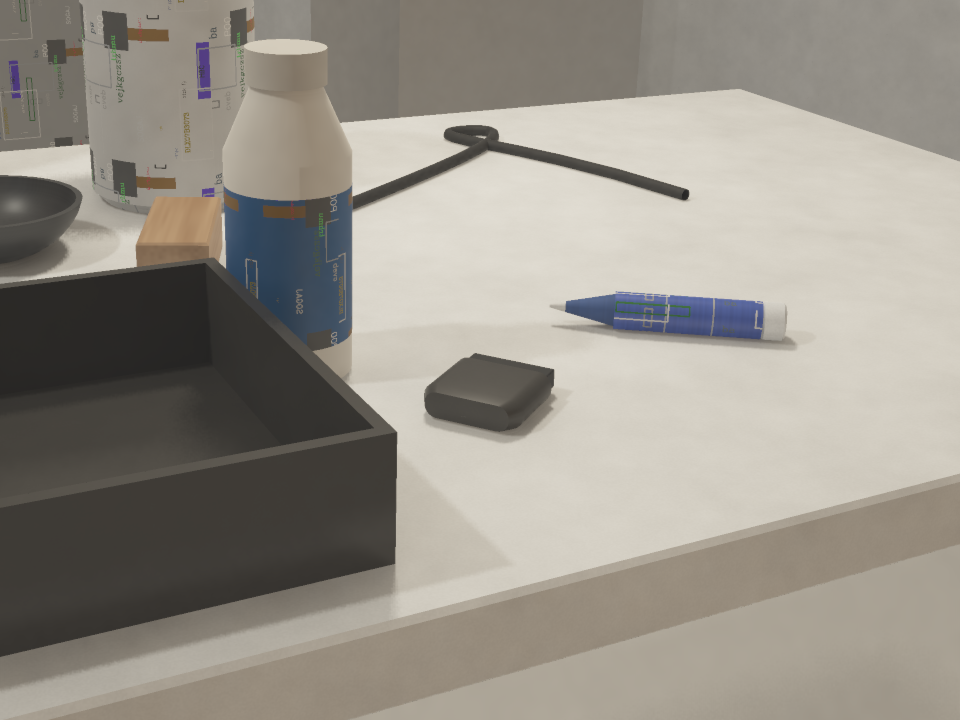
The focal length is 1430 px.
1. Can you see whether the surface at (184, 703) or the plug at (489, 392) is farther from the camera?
The plug at (489, 392).
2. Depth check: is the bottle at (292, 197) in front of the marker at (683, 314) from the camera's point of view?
Yes.
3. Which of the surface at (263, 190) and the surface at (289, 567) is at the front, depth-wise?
The surface at (289, 567).
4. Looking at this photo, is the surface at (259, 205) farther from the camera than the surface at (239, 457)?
Yes.
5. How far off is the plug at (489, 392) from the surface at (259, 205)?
10.7 cm.
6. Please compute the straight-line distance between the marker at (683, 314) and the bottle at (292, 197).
18.1 cm.
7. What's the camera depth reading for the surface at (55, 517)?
37.0 cm.
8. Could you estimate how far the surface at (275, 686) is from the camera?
38.7 cm.
